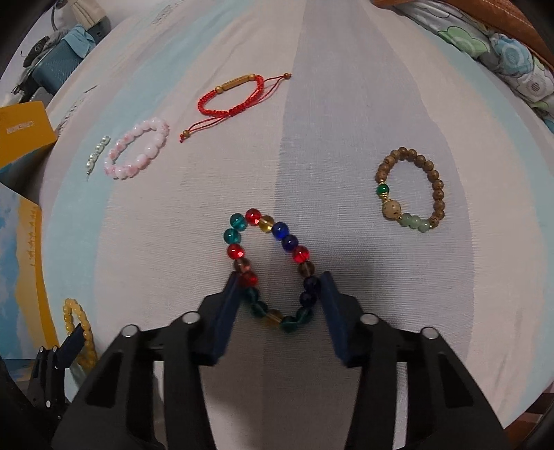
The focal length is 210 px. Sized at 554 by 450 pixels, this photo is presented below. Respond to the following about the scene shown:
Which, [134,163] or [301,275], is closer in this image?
[301,275]

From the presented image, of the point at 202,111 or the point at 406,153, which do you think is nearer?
the point at 406,153

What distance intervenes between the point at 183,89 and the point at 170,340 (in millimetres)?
247

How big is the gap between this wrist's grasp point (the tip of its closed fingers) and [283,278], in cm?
1.2

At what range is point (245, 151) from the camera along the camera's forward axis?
0.481 ft

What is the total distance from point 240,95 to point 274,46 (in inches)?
5.05

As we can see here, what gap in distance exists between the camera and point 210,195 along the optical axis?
5.43 inches

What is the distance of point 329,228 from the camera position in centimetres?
12.6

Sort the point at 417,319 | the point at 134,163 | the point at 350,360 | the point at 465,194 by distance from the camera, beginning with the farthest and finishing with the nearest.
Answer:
the point at 134,163 > the point at 465,194 > the point at 417,319 > the point at 350,360

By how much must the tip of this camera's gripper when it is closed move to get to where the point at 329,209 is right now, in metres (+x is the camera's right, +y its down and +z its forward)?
(0.027, -0.047, 0.000)

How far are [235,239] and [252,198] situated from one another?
29mm

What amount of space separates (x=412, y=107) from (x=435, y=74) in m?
0.137

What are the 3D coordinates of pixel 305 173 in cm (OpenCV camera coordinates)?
(1.5, -3.4, 13.8)

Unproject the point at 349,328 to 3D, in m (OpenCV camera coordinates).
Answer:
(0.025, 0.039, 0.072)

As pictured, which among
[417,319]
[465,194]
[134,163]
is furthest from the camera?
[134,163]

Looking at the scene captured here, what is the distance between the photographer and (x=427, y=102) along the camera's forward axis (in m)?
0.162

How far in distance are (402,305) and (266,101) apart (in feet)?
0.614

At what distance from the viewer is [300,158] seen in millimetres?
142

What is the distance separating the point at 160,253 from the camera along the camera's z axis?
0.423 ft

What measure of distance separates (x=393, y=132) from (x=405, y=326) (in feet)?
0.480

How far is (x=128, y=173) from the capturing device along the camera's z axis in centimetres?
14.7

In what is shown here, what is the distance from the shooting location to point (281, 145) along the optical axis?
5.76 inches

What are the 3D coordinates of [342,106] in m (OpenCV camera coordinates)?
(0.052, -0.102, 0.158)

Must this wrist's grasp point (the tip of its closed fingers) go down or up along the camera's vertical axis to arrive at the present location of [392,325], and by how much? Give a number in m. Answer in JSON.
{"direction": "down", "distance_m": 0.024}

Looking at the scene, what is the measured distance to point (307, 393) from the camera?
98mm

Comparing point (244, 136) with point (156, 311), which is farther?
point (244, 136)

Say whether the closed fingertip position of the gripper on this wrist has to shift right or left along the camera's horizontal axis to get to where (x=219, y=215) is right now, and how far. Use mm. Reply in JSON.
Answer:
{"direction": "left", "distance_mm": 42}
